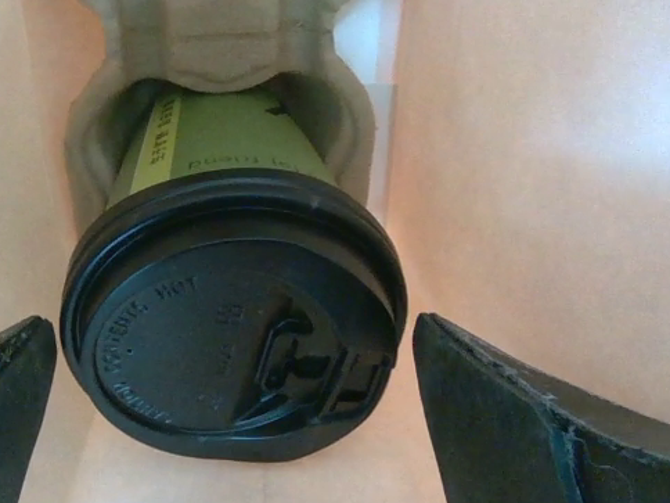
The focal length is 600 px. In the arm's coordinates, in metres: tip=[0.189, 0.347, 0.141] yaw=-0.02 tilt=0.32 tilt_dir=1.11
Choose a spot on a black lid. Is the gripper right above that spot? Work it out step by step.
Black lid: pixel (236, 290)
Spot straight below the gripper: (235, 325)
Error right in the picture ≈ -0.002 m
Error up in the picture ≈ 0.026 m
Picture right, in the arm's axes = (cos(yaw), sin(yaw)) = (cos(-0.02), sin(-0.02)) = (1.000, -0.020)
Picture up, in the arm's axes = (-sin(yaw), cos(yaw)) = (0.020, 1.000)
Move = error right · picture right + error up · picture up = -0.002 · (1.000, -0.020) + 0.026 · (0.020, 1.000) = (-0.001, 0.026) m
New position = tip + move = (0.189, 0.347) + (-0.001, 0.026) = (0.188, 0.373) m
Length of the move = √((-0.001)² + 0.026²) = 0.026 m
Lined up (within 0.02 m)? 0.026 ≥ 0.02, so no
